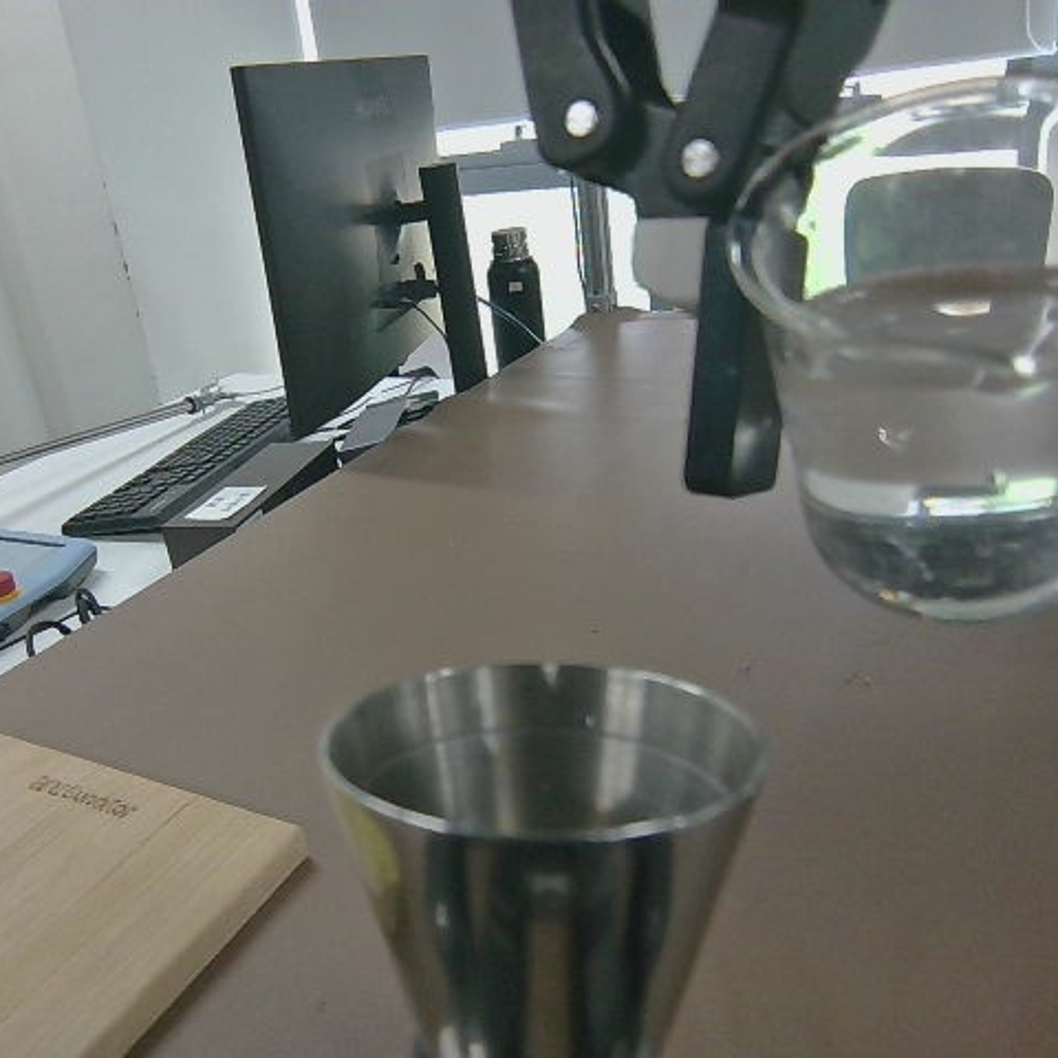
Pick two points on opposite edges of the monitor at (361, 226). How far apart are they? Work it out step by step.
Actual span: about 31.5 cm
Edge pixels: (333, 63), (387, 376)
Span in pixels = sqrt((387 - 333)^2 + (376 - 63)^2) = 318 px
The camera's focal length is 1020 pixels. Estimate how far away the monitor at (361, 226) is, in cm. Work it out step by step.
Distance = focal length * actual span / span in pixels = 1020 * 31.5 / 318 = 101.0 cm
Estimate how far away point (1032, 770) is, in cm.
45.2
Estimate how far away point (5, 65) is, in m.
2.183
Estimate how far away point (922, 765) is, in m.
0.465
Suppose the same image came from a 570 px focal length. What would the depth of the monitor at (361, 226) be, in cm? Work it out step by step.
Distance = focal length * actual span / span in pixels = 570 * 31.5 / 318 = 56.5 cm
